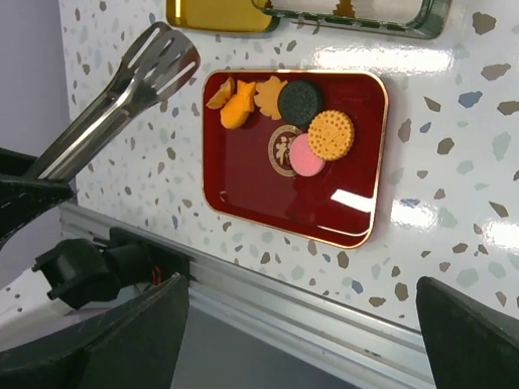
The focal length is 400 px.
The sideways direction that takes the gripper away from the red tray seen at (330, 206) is left.
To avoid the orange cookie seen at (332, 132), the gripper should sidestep left.
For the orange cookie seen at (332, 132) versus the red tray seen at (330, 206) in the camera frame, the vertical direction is up.
